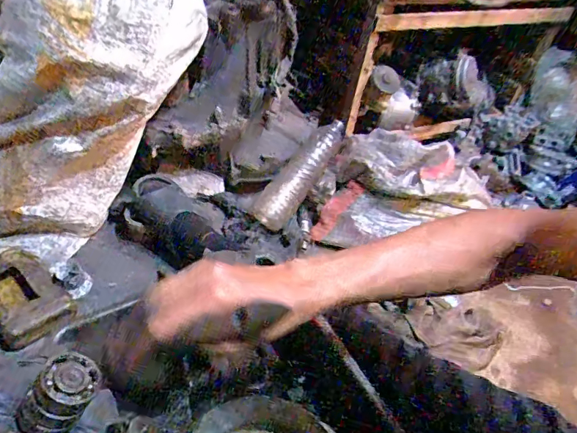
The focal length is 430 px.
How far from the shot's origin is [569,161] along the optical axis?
111.4 centimetres

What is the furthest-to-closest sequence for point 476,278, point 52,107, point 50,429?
1. point 52,107
2. point 476,278
3. point 50,429

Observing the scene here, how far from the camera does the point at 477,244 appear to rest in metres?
0.374

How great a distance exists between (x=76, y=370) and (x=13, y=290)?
0.666 metres

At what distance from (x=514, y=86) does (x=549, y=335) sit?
733 millimetres

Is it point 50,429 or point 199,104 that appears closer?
point 50,429

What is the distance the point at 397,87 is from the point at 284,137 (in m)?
0.311

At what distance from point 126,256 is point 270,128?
1.430 ft

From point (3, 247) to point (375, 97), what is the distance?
887 millimetres

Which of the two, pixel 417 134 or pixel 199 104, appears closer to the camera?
pixel 199 104

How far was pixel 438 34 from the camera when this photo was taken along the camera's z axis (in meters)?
0.973

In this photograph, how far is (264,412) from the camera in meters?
0.539

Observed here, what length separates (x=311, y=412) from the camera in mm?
537

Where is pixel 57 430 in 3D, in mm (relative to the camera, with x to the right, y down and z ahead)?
(-133, 123, 242)

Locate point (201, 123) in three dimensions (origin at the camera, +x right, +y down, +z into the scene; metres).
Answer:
(-0.189, -0.201, 0.922)

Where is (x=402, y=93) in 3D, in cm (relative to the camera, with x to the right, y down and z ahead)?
(28.5, -30.9, 108.7)

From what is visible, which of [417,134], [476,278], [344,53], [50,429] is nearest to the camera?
[50,429]

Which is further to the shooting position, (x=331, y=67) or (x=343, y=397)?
(x=331, y=67)

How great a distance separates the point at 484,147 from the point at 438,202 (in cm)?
28.0

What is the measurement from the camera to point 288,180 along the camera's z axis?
96.9 centimetres

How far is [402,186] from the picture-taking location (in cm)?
96.3

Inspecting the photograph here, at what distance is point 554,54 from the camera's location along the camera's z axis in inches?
49.07

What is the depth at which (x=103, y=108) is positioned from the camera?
674mm
